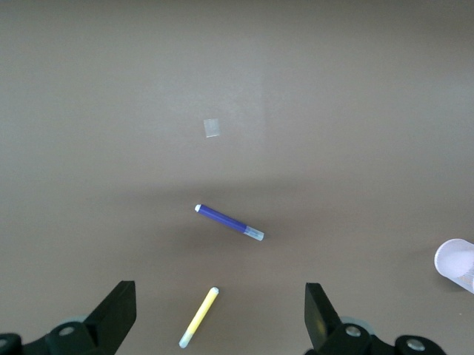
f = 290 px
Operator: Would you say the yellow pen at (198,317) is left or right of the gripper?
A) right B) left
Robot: B
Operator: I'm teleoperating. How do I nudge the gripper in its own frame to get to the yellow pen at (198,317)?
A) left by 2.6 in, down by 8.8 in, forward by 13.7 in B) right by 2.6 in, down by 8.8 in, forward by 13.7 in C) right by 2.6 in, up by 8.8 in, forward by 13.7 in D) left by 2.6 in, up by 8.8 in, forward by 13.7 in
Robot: A
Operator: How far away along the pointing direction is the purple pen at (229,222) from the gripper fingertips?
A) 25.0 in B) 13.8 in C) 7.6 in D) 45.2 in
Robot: B
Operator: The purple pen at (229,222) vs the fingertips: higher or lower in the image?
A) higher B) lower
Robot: A
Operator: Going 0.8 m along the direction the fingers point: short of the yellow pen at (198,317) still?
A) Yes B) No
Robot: B
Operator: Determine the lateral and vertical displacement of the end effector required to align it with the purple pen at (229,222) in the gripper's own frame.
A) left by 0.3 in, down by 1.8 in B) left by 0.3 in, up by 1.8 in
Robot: A
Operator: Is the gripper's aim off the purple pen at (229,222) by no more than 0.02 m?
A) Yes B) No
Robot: B
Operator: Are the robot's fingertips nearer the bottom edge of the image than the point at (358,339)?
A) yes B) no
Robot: B
